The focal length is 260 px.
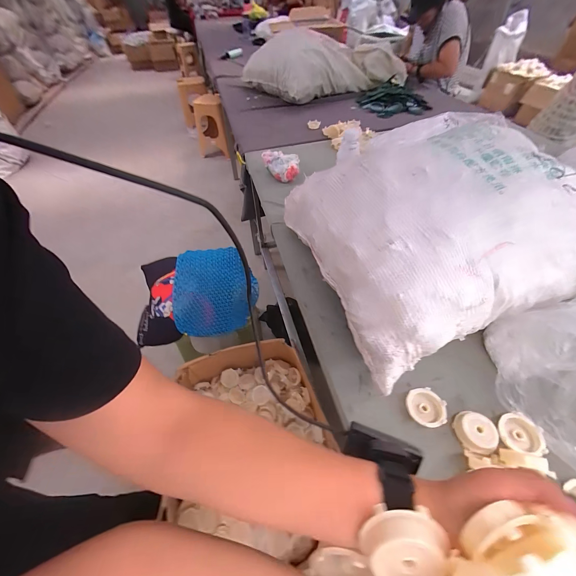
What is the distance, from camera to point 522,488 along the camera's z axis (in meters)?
0.182

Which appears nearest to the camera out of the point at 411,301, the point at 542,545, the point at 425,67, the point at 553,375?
the point at 542,545

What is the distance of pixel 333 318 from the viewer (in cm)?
55.5

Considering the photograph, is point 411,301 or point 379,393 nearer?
point 411,301

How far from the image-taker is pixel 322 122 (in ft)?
4.426

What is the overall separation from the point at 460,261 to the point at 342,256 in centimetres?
17.1

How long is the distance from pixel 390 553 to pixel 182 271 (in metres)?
0.885

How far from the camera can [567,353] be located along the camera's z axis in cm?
38.6

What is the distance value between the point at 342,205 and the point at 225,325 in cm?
55.9

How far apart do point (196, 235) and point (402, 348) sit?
210.5cm

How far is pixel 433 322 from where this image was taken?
0.370 metres

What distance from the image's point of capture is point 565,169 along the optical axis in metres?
0.415

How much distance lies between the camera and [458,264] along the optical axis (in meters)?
0.368

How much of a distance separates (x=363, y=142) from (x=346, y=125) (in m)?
0.101

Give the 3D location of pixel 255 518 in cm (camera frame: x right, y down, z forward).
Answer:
(-2.6, 18.3, 20.7)

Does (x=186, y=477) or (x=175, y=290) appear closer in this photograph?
(x=186, y=477)

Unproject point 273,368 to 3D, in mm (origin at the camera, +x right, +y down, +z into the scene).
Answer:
(-50, 277, 900)

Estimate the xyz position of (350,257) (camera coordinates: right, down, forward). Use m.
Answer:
(0.104, -0.051, 0.432)

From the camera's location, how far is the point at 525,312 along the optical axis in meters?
0.433

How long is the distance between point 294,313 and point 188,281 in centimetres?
63.0

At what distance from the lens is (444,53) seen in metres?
1.351

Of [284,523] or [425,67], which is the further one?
[425,67]

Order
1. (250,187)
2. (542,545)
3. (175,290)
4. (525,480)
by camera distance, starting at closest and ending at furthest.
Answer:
(542,545) < (525,480) < (175,290) < (250,187)
